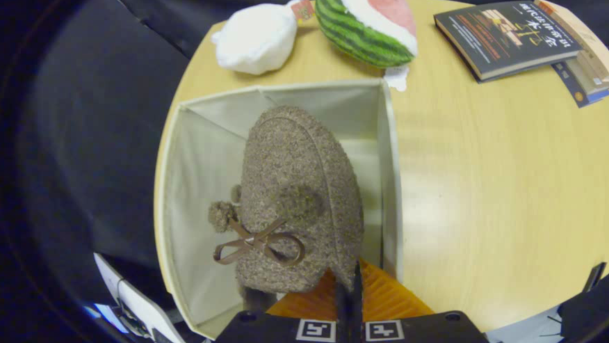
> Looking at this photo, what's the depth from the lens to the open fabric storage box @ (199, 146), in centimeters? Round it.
22
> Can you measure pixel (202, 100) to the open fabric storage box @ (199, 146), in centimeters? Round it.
6
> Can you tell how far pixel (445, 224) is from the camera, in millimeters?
239
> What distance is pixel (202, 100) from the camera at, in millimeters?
186
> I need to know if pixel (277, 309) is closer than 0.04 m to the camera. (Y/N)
N.
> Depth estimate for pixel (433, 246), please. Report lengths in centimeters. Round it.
24
